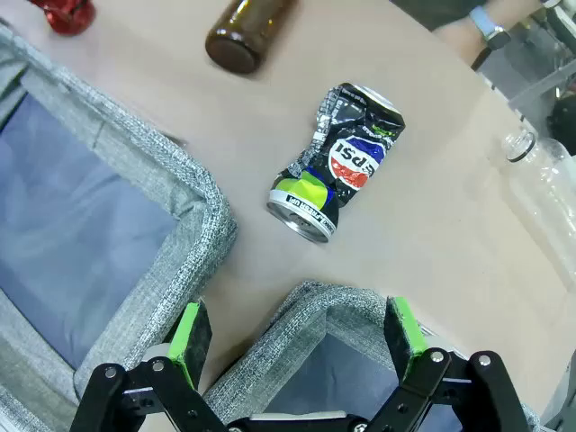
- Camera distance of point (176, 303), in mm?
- That's 155 mm.
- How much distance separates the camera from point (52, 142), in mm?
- 238 mm or so.
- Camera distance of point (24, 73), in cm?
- Depth: 21.6 cm.
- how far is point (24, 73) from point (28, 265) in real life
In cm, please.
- The distance is about 18.5 cm.
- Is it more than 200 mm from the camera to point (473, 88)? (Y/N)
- Y
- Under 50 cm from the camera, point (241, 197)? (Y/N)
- Y
